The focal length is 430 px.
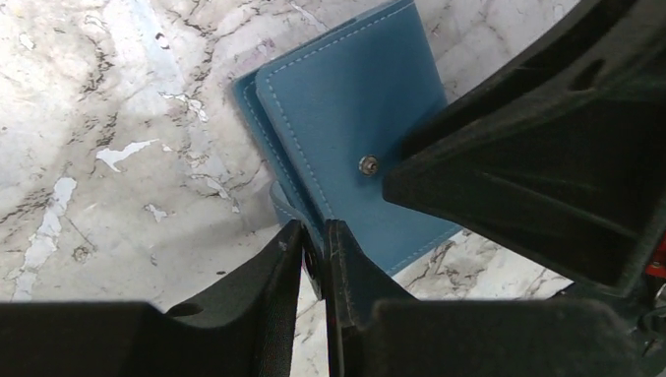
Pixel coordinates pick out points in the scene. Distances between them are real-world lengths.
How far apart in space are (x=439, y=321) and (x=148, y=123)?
14.5cm

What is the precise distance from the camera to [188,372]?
0.148 feet

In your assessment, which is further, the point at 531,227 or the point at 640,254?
the point at 531,227

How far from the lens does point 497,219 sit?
142 millimetres

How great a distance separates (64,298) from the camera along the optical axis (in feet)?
0.52

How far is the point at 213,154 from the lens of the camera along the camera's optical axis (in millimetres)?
165

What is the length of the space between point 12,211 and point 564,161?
0.18 metres

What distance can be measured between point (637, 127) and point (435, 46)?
10.1 centimetres

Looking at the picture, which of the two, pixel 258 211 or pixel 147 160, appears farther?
pixel 258 211

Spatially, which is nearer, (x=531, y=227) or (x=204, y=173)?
(x=531, y=227)

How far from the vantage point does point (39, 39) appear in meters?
0.13

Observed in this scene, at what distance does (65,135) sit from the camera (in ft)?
0.47

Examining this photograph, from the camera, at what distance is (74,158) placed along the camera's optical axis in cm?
14.7

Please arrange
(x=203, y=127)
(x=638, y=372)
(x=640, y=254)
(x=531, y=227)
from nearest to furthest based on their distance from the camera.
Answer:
(x=638, y=372), (x=640, y=254), (x=531, y=227), (x=203, y=127)

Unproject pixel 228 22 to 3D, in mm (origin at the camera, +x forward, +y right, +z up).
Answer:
(153, -38, 61)

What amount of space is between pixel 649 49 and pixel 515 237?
0.07m

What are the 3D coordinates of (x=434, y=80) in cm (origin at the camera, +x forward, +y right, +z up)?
(17.1, 4.1, 4.4)

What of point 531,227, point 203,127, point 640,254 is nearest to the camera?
point 640,254

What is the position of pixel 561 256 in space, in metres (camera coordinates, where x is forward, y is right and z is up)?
(0.130, 0.070, -0.021)

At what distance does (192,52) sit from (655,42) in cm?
13.5

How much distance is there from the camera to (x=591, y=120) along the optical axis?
0.11m

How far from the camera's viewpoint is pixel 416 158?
0.472 ft

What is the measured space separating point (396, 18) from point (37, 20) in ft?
0.40
